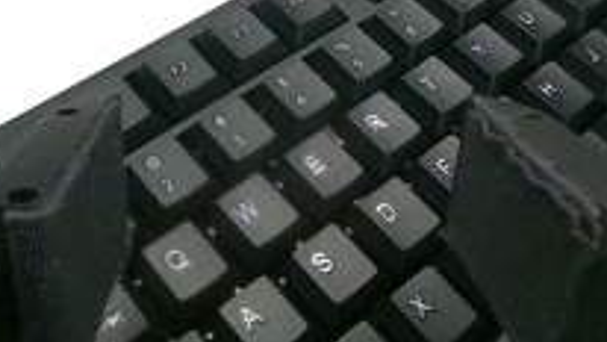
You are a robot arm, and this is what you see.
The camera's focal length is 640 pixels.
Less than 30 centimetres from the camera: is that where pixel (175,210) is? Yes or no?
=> yes
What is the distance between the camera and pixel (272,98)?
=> roughly 15.1 centimetres
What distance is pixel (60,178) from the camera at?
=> roughly 8.0 centimetres
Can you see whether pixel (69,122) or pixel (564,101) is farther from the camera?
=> pixel (564,101)
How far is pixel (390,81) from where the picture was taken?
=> roughly 16.3 centimetres
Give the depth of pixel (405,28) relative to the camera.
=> roughly 16.7 centimetres
